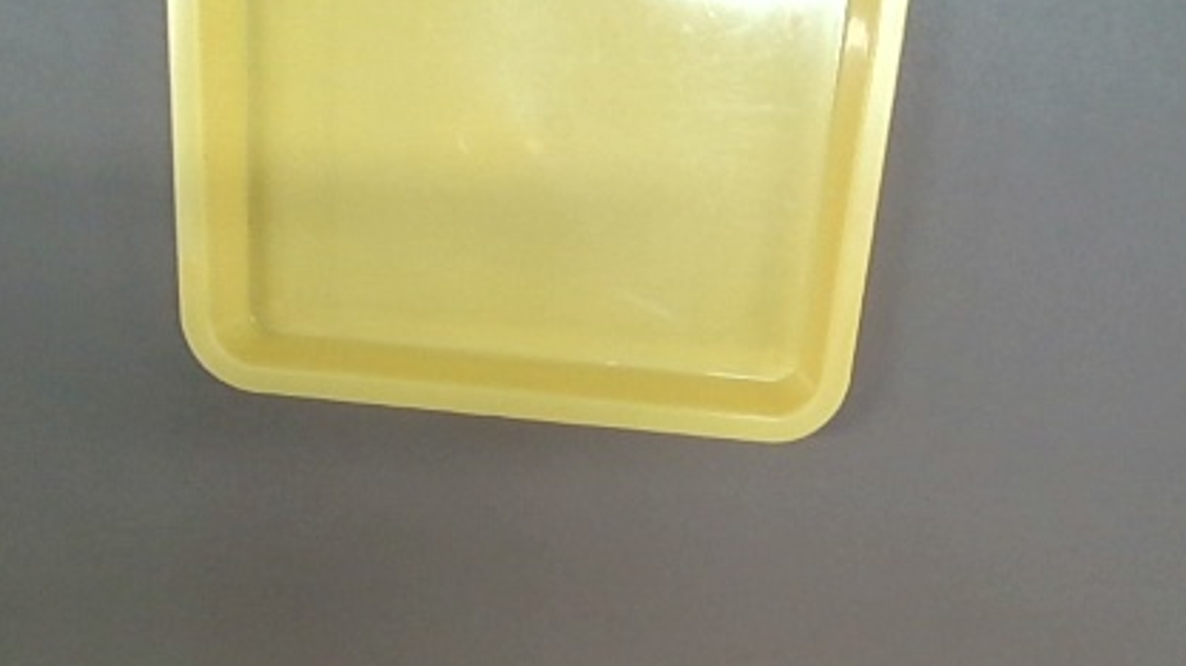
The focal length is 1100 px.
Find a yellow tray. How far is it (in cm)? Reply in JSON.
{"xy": [524, 402], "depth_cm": 55.5}
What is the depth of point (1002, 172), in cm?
54.0
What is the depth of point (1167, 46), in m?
0.52
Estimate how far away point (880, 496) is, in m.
0.59
